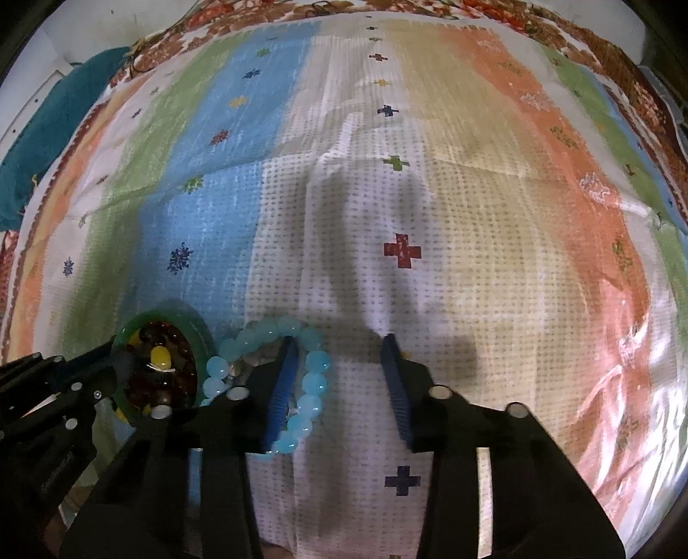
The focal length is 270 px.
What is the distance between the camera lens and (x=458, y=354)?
0.112 metres

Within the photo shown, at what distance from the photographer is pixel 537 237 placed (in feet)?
0.413

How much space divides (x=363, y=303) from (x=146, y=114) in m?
0.372

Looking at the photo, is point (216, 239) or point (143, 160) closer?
point (216, 239)

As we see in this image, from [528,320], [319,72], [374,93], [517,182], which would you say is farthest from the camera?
[319,72]

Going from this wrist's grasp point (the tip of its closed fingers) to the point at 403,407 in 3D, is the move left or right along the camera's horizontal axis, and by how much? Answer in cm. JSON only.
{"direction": "right", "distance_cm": 1.9}

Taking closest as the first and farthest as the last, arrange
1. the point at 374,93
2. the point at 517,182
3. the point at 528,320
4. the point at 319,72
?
1. the point at 528,320
2. the point at 517,182
3. the point at 374,93
4. the point at 319,72

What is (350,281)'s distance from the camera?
0.422 feet

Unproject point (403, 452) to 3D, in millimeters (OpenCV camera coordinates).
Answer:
(27, 78, 100)

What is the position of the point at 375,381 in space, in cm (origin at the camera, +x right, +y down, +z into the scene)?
(1.5, 4.5, 11.3)

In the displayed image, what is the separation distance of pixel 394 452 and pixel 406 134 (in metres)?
0.187

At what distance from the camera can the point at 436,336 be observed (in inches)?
4.57

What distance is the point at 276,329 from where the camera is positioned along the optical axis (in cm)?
12.2

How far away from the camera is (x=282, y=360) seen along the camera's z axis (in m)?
0.098

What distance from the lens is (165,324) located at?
126 mm

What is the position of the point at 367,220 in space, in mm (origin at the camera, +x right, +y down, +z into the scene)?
(13, -32, 137)

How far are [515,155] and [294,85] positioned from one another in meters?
0.200

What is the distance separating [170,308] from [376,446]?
140mm

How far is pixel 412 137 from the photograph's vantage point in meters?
0.155

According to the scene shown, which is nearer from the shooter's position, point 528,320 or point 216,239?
point 528,320

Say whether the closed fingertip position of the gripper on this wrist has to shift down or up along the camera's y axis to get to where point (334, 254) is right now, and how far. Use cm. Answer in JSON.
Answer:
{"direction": "up", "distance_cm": 5.0}

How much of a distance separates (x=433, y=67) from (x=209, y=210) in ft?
0.827

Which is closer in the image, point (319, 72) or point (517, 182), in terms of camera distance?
point (517, 182)

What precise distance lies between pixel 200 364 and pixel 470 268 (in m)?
0.148

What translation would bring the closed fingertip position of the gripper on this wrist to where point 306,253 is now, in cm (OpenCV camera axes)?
(-2.0, -5.1, 0.7)

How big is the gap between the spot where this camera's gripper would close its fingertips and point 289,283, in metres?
0.046

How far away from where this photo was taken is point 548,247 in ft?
0.406
